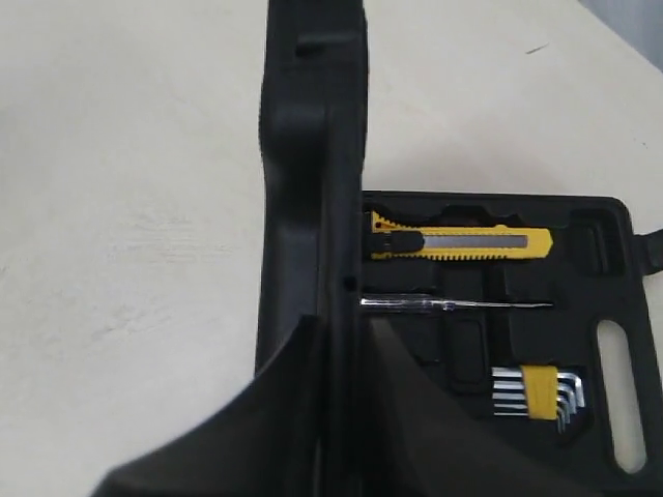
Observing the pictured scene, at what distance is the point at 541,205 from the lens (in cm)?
36.3

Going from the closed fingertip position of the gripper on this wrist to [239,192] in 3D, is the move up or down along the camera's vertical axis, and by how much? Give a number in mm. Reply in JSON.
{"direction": "up", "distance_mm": 62}

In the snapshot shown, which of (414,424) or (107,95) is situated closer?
(414,424)

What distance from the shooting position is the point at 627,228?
359 mm

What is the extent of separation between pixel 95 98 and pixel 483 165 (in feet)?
1.067

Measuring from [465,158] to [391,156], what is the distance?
2.40 inches

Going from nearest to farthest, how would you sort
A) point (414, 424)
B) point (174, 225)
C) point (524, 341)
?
1. point (414, 424)
2. point (524, 341)
3. point (174, 225)

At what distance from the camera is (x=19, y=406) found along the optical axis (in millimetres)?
343

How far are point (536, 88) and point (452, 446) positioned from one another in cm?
43.9

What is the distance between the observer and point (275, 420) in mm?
72

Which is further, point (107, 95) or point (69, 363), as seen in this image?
point (107, 95)

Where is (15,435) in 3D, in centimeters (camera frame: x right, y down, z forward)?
(-20.7, 13.6, 33.7)

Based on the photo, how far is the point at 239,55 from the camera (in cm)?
44.7

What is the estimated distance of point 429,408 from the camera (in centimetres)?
7.9

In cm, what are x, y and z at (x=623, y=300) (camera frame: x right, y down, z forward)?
(19.6, 4.9, 34.6)

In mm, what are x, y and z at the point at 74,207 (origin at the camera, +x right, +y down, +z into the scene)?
(-197, -16, 395)

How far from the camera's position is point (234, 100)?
430 mm

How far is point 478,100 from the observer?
44.0 cm

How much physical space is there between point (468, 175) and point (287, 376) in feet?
1.163

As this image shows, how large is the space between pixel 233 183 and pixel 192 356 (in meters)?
0.134

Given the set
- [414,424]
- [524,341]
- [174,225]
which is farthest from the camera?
[174,225]

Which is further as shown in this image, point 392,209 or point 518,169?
point 518,169

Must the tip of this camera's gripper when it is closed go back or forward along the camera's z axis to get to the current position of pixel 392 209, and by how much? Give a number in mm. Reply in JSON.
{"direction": "forward", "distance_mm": 225}

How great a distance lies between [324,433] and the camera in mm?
104

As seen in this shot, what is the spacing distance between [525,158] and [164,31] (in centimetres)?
33.0

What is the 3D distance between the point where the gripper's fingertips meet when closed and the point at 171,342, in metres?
0.268

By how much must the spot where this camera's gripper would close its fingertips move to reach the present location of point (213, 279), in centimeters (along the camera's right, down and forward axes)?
(-8.7, 0.4, 25.5)
